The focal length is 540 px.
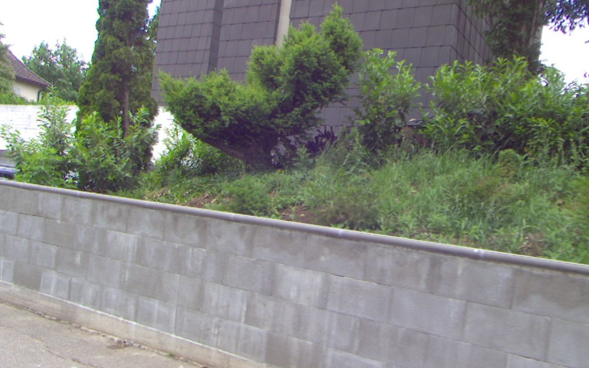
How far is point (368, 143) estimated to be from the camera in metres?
7.60

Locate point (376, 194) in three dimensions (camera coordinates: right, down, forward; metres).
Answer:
(0.80, 0.10, 5.24)

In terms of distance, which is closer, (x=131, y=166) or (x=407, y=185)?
(x=407, y=185)

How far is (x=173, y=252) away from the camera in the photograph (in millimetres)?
4683

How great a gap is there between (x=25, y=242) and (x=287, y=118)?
345 cm

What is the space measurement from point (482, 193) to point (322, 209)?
5.34 ft

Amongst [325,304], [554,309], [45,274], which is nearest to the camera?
[554,309]

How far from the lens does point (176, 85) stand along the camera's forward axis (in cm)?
739

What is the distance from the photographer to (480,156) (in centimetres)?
723

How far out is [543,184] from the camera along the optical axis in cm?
603

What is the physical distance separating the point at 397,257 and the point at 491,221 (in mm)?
1716

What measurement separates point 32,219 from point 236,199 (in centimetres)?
217

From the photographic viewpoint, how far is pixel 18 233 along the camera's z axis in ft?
19.7

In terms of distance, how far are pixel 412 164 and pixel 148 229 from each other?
3530mm

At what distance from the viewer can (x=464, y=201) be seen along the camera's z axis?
5655 millimetres

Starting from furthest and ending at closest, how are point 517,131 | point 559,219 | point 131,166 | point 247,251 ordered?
point 131,166, point 517,131, point 559,219, point 247,251

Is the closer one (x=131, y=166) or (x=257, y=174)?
(x=257, y=174)

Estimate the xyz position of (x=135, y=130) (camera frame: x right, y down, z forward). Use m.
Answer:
(-2.29, -0.73, 8.05)

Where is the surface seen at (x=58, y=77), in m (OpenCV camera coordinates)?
(-20.29, -8.75, 49.00)

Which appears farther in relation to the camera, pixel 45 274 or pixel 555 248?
pixel 45 274

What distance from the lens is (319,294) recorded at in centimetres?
385

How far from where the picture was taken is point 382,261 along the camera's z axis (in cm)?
360

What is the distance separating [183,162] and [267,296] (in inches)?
278
